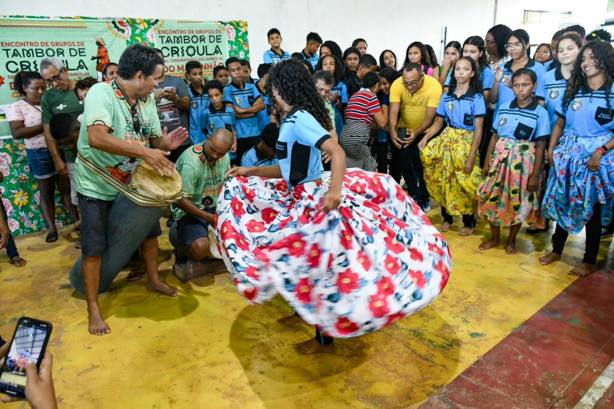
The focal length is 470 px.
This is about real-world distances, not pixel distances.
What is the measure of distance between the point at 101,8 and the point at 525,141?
194 inches

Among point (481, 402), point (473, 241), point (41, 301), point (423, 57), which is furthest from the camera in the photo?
point (423, 57)

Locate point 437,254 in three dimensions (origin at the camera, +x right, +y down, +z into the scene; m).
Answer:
(0.70, 0.27, 2.55)

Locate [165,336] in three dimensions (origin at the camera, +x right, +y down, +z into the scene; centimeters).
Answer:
(-91, 85, 307)

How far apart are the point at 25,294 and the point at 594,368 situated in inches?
155

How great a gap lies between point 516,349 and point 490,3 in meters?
10.5

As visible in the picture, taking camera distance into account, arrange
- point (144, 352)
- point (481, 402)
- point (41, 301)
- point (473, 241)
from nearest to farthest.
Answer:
point (481, 402), point (144, 352), point (41, 301), point (473, 241)

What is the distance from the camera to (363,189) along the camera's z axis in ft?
8.97

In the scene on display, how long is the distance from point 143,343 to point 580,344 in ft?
8.80

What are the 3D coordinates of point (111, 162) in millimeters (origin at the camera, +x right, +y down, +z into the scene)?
(-1248, -266, 3029)

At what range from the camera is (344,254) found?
232 centimetres

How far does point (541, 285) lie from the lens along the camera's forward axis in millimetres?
3570

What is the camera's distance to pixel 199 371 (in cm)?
271

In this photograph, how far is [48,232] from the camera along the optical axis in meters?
4.93

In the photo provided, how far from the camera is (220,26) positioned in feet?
19.9

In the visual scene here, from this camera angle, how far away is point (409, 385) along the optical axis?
8.32ft

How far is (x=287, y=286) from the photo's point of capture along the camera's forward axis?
2.31 m

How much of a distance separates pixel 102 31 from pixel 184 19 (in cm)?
142

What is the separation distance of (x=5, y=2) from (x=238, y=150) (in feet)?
9.17

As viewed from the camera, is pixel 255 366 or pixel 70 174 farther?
pixel 70 174

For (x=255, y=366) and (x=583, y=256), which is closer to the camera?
(x=255, y=366)

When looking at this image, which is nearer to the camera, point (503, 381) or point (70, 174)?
point (503, 381)

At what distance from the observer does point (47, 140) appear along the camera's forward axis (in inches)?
176
